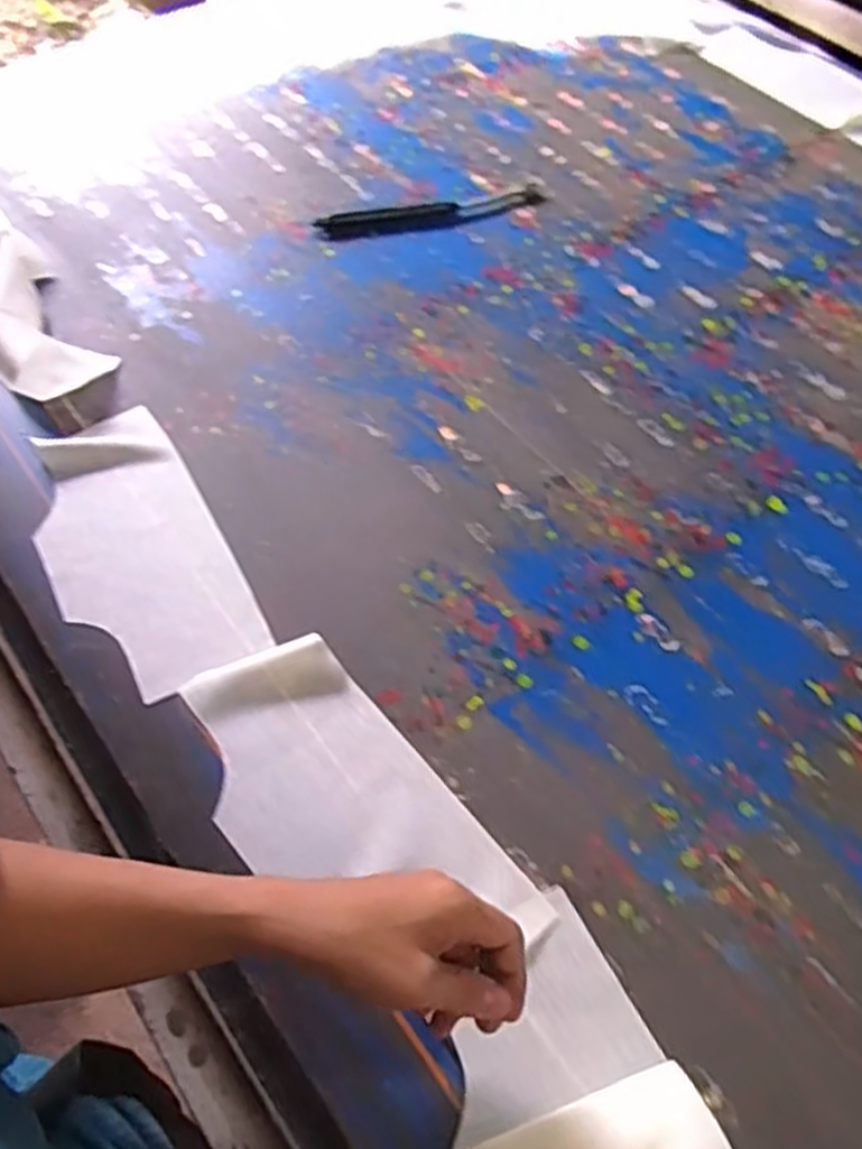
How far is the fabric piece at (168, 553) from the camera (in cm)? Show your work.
Edge pixels: (45, 441), (172, 696)
Physical size ≈ 22.8 cm
Apparent size = √((172 - 45)² + (696 - 441)²) = 285 px
Focal length ≈ 870 px
Depth = focal length × physical size / apparent size = 870 × 22.8 / 285 = 69.6 cm
